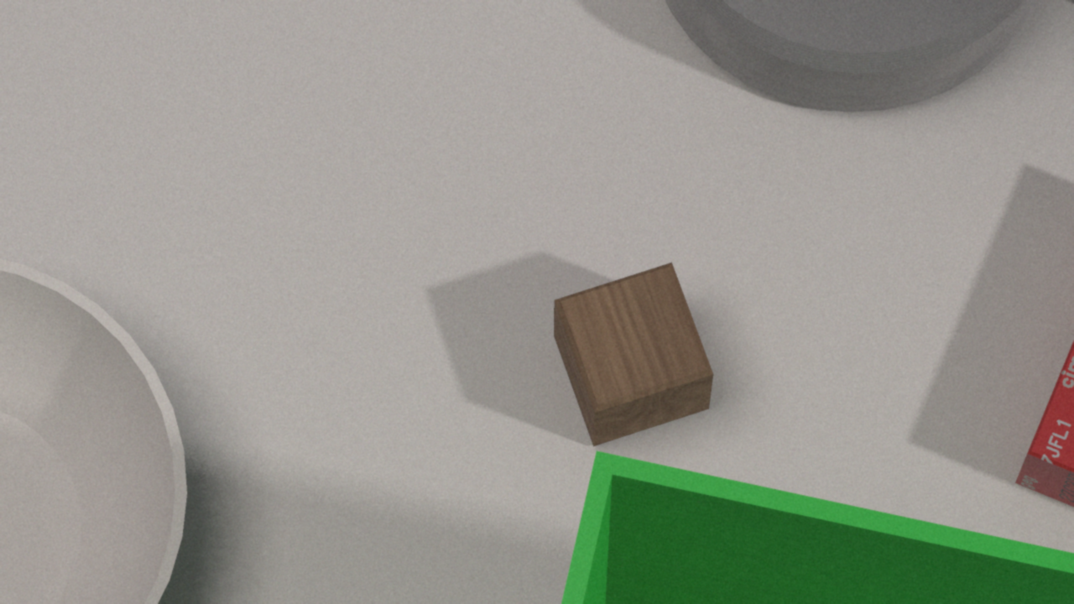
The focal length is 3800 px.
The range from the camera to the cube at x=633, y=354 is 0.969 m.
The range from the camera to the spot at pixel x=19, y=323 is 0.983 m.
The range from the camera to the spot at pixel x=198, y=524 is 0.988 m.
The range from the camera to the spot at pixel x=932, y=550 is 0.815 m.
